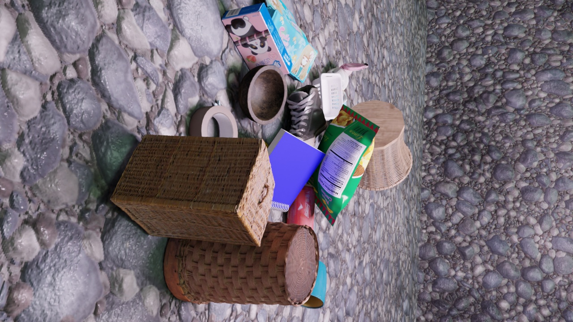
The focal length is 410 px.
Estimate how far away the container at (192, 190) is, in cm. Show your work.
Opposite edges: (116, 184), (272, 199)
Physical size ≈ 22.1 cm
Apparent size = sqrt((272 - 116)^2 + (199 - 184)^2) = 157 px
Depth = focal length * physical size / apparent size = 410 * 22.1 / 157 = 57.7 cm
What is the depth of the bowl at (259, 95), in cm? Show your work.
Opposite edges: (262, 65), (262, 125)
Physical size ≈ 12.3 cm
Apparent size = 125 - 65 = 60 px
Depth = focal length * physical size / apparent size = 410 * 12.3 / 60 = 84.0 cm
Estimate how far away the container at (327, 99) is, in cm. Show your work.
Opposite edges: (322, 73), (337, 115)
Physical size ≈ 12.9 cm
Apparent size = sqrt((337 - 322)^2 + (115 - 73)^2) = 45 px
Depth = focal length * physical size / apparent size = 410 * 12.9 / 45 = 117.5 cm
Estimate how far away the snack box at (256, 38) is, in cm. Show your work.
Opposite edges: (253, 4), (285, 74)
Physical size ≈ 15.6 cm
Apparent size = sqrt((285 - 253)^2 + (74 - 4)^2) = 77 px
Depth = focal length * physical size / apparent size = 410 * 15.6 / 77 = 83.1 cm
